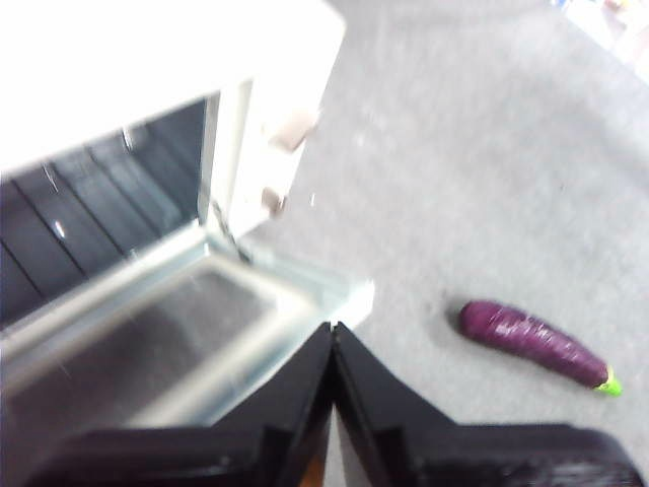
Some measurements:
Is point (606, 388) nearer the camera than point (127, 32) is? Return a boolean.
False
Is point (29, 71) more than 11 cm from where the picture was taken? Return a boolean.
True
Looking at this photo, what's the depth of point (69, 373) (centimeters)?
32.3
What's the distance from my viewpoint to point (578, 86) (centimeters)?
69.5
What depth would a depth sensor at the camera report for point (392, 218) (centimeters)?
47.5
What distance is there between point (149, 74) and point (392, 218) (centimeters)?
31.1
Estimate the distance that separates point (578, 86) and point (69, 373). I need it in centimeters.
74.2
Check: point (149, 74) nearer than 10 cm to camera? Return a boolean.
False
